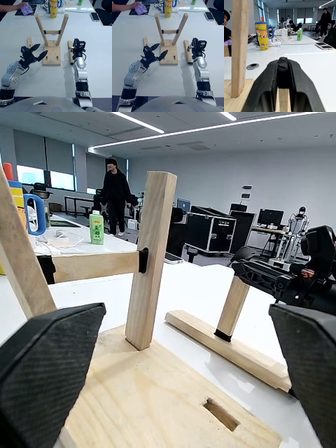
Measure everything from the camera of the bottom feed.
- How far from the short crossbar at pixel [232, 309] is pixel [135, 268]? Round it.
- 15 centimetres
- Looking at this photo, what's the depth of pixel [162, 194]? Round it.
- 25 centimetres
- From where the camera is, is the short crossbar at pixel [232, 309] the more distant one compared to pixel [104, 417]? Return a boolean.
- True
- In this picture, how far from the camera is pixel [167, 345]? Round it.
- 32 centimetres
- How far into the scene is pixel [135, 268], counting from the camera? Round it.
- 25 centimetres
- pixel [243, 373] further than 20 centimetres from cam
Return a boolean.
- True
